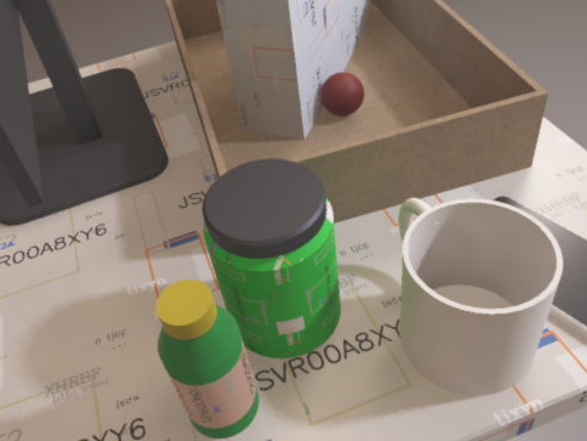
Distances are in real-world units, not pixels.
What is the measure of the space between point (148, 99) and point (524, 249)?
44.6cm

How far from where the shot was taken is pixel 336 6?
0.584m

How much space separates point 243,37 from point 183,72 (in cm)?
20.1

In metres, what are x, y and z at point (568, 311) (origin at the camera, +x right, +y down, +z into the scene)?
(0.182, 0.060, 0.401)

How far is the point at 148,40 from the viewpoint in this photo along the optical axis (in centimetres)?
269.0

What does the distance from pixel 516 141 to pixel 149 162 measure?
327mm

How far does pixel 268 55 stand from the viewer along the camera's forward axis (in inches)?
20.22

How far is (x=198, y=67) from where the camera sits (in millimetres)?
689

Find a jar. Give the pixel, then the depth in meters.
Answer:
[274, 255], 0.331 meters

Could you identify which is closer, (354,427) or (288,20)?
(354,427)

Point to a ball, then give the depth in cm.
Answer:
(342, 94), 55.8 cm

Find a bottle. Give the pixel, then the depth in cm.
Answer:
(205,360), 31.5 cm

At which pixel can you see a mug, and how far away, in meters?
(478, 275), 0.418 meters

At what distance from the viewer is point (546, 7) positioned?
2.488 meters

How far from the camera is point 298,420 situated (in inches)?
14.76

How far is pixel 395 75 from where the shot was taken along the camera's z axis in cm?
62.9

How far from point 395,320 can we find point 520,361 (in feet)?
0.293

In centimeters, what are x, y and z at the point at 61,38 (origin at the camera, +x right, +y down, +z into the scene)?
(-20.9, -16.3, 51.8)

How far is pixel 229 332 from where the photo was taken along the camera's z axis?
325 millimetres

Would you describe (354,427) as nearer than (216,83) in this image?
Yes
